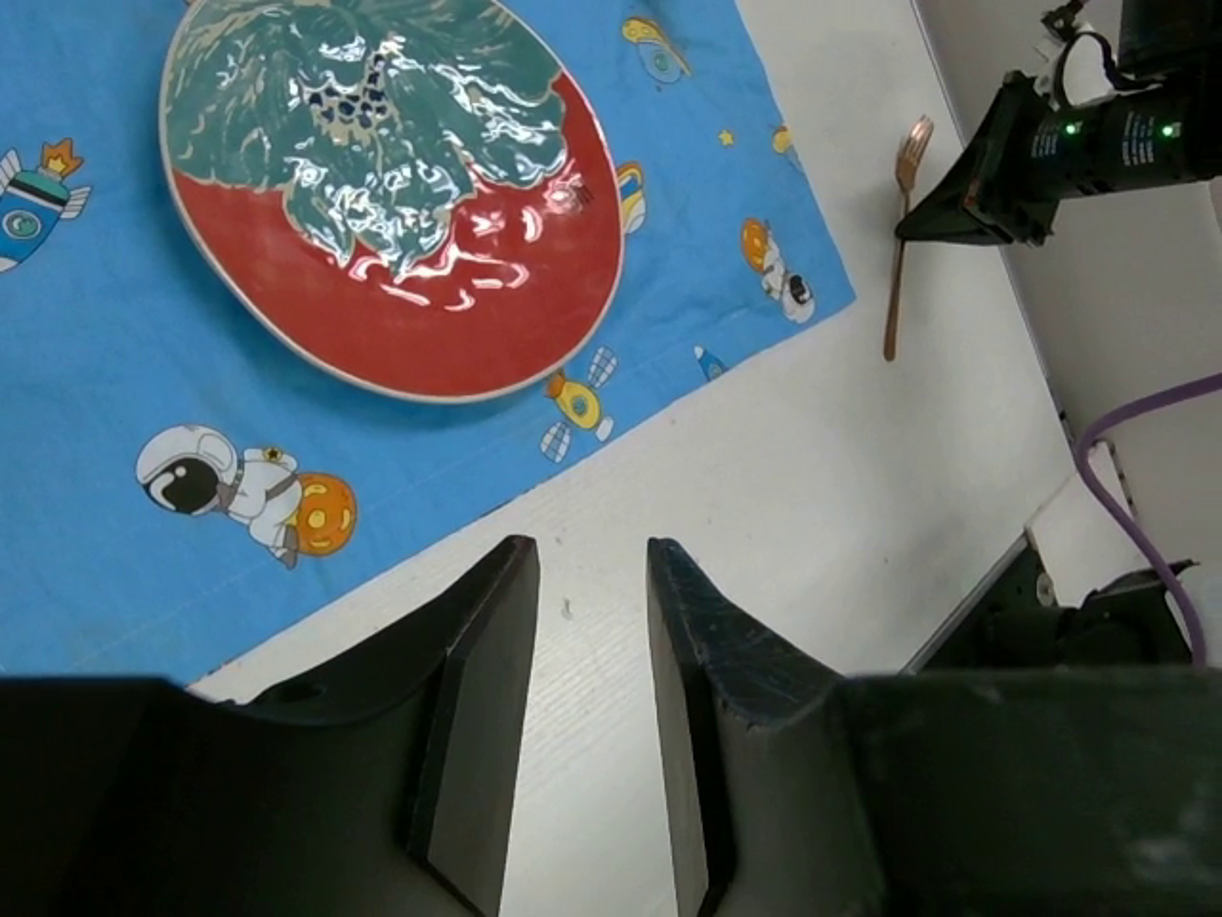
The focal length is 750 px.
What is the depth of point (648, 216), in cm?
44.0
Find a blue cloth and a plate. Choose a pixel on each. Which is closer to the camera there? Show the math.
Blue cloth: at (128, 344), depth ≈ 28.8 cm
Plate: at (392, 170), depth ≈ 34.8 cm
Comparison: 28.8 < 34.8
Closer to the camera: blue cloth
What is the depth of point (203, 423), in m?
0.300
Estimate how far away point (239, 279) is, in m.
0.292
